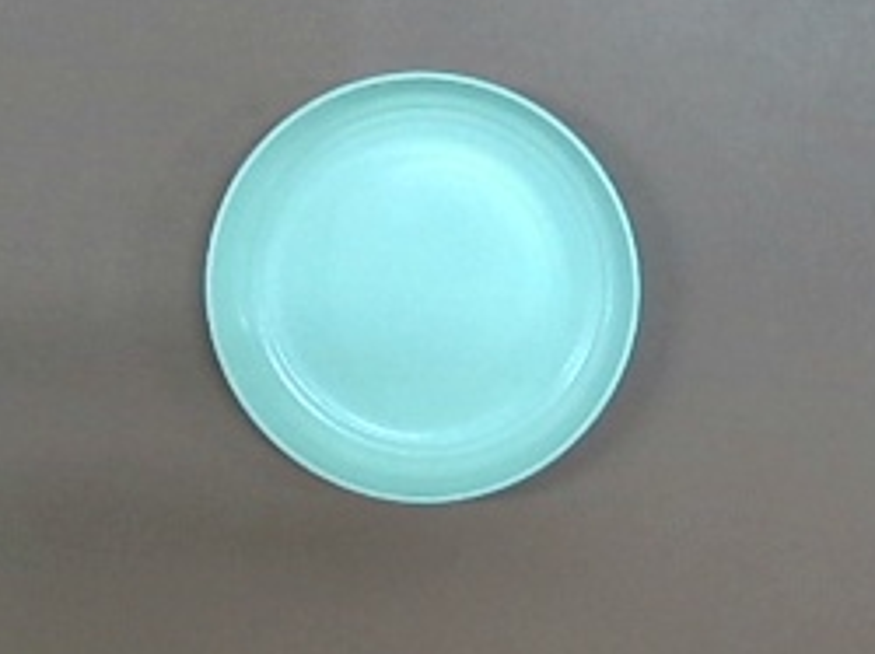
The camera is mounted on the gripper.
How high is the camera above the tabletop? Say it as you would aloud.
Sixty-three centimetres.

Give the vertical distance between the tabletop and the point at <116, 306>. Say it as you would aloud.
Zero centimetres.

